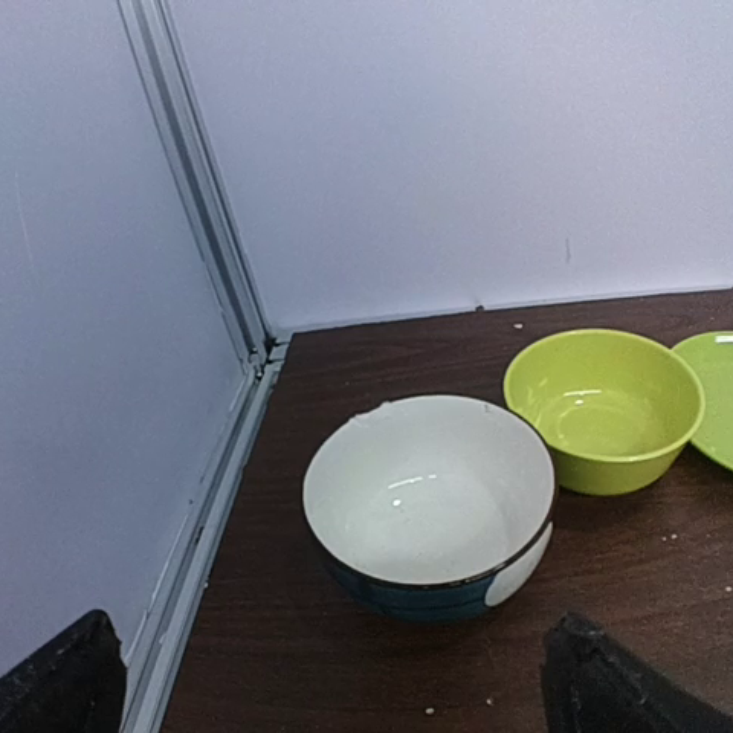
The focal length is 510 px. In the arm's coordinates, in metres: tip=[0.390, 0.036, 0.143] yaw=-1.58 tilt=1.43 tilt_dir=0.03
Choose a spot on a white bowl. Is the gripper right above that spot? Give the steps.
White bowl: at (431, 489)
Where the gripper would land: below the picture
Gap right in the picture ≈ 0.030 m
Gap up in the picture ≈ 0.138 m
Picture right, in the arm's axes = (cos(yaw), sin(yaw)) = (cos(-1.58), sin(-1.58)) = (-0.009, -1.000)
Picture up, in the arm's axes = (-sin(yaw), cos(yaw)) = (1.000, -0.009)
Move = gap right × picture right + gap up × picture up = 0.030 × (-0.009, -1.000) + 0.138 × (1.000, -0.009) = (0.138, -0.031) m
Target = tip + move = (0.390, 0.036) + (0.138, -0.031) = (0.528, 0.005) m
Distance to move = √(0.138² + (-0.031)²) = 0.141 m
Lined up (within 0.02 m)? 0.141 ≥ 0.02, so no
